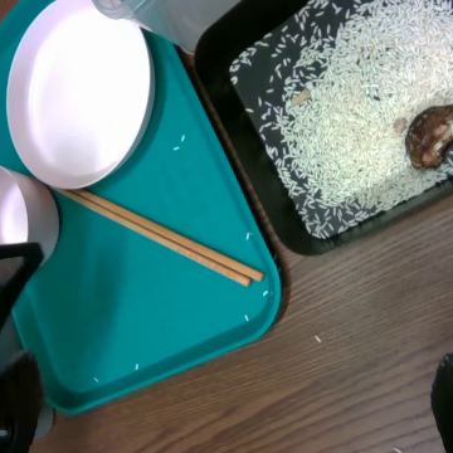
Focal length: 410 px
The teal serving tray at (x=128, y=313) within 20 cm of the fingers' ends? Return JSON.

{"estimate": false}

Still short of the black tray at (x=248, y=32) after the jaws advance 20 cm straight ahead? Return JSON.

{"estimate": true}

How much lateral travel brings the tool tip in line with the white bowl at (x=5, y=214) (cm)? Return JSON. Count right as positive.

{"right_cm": -25.3}

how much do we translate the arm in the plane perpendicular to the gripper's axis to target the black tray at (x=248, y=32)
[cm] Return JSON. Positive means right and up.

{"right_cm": 0.8, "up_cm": 7.6}

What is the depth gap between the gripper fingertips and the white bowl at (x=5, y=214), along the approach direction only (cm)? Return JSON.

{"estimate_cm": 33.4}

